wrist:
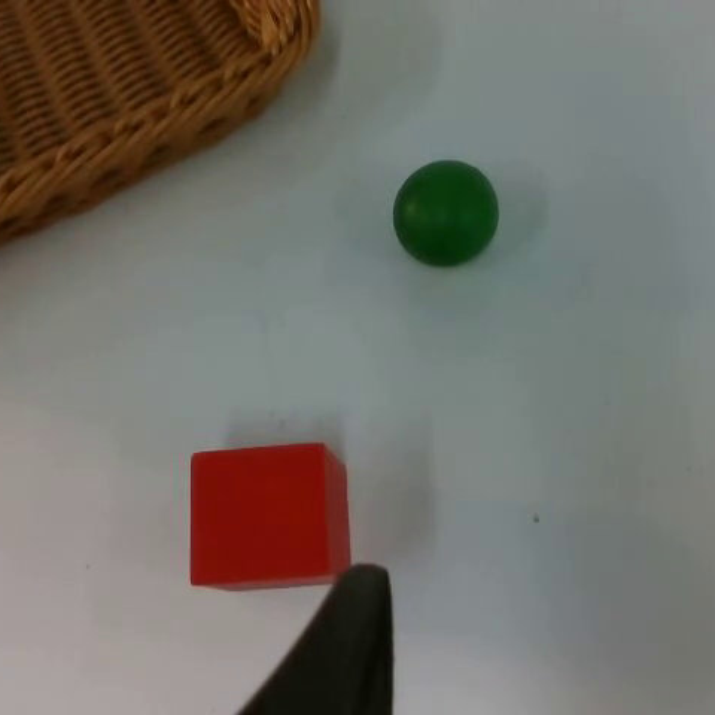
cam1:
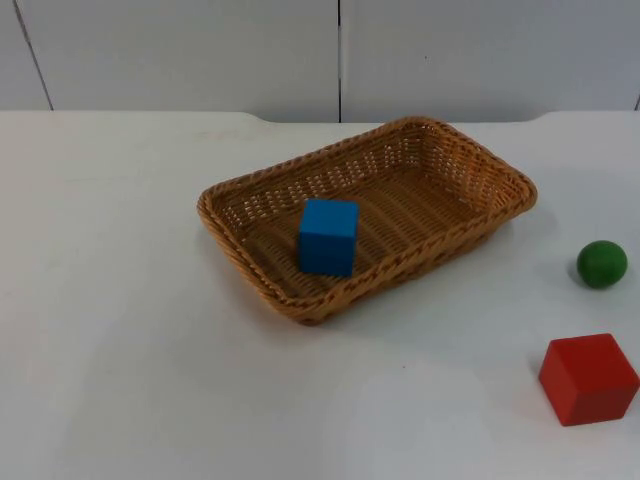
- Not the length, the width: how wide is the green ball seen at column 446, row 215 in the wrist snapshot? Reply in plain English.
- The estimated width of the green ball seen at column 446, row 215 in the wrist snapshot is 4.2 cm.
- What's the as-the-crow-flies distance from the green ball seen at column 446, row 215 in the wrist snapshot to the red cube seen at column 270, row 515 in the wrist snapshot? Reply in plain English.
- As the crow flies, the green ball seen at column 446, row 215 in the wrist snapshot to the red cube seen at column 270, row 515 in the wrist snapshot is 13.6 cm.
